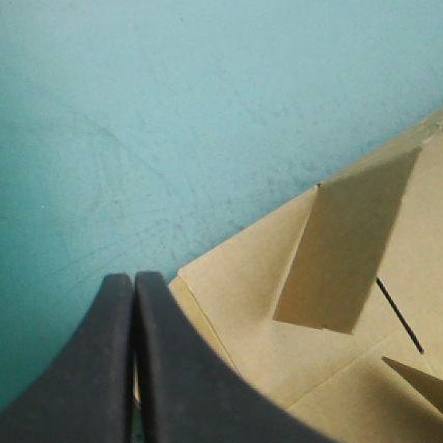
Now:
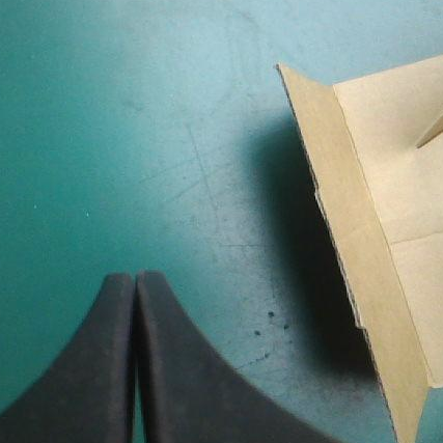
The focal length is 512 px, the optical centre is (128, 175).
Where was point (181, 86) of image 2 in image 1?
[51, 197]
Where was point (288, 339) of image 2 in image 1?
hidden
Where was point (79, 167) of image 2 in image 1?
out of view
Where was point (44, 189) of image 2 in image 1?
out of view
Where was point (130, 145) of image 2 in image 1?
[5, 258]
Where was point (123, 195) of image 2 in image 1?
[0, 309]
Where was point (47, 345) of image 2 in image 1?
out of view
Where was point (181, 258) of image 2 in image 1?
hidden
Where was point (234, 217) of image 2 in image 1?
hidden
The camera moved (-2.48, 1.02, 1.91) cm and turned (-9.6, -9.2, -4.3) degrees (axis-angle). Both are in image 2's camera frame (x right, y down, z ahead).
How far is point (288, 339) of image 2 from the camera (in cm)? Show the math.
Same point in image 1: hidden, so can't triangulate
Depth ≈ 27.8 cm
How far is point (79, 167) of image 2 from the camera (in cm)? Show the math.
Same point in image 1: out of view, so can't triangulate
Depth ≈ 29.3 cm
